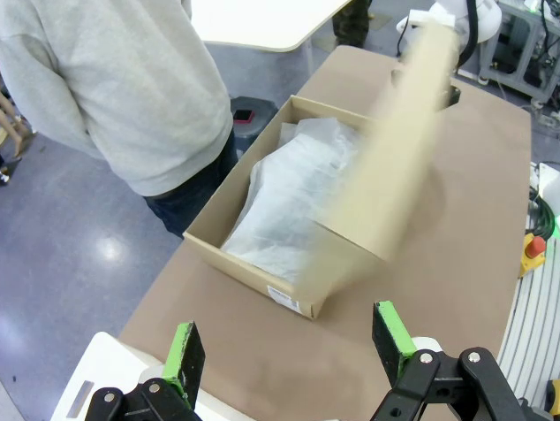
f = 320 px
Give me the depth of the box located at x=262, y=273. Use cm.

About 40.8 centimetres.

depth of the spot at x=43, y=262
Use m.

About 1.713 metres.

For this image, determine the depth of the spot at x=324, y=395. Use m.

About 0.425 metres.

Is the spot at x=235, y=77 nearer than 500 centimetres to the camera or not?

Yes.

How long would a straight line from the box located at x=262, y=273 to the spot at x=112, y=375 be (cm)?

About 26.4 centimetres.

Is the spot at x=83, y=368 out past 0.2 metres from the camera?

Yes.

